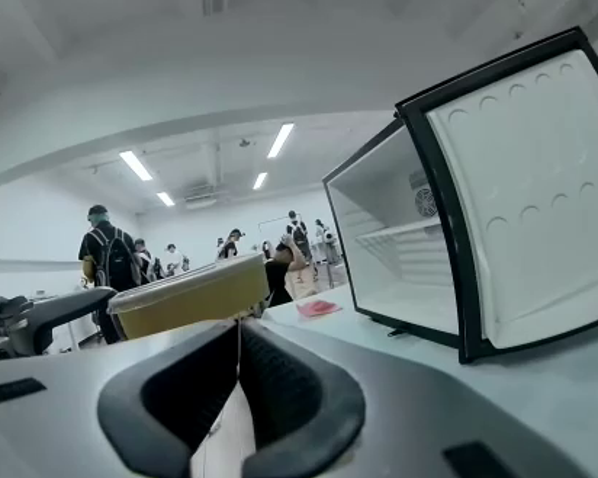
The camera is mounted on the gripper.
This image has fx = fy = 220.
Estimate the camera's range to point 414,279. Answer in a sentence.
The distance from the camera to point 414,279 is 73.8 centimetres.

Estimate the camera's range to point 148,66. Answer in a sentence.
The distance from the camera to point 148,66 is 119.1 centimetres.

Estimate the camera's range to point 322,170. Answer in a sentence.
The distance from the camera to point 322,170 is 471.4 centimetres.

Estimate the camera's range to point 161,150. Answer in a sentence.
The distance from the camera to point 161,150 is 300.0 centimetres.

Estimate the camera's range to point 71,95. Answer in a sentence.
The distance from the camera to point 71,95 is 93.9 centimetres.

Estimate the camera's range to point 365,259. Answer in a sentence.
The distance from the camera to point 365,259 is 74.0 centimetres.

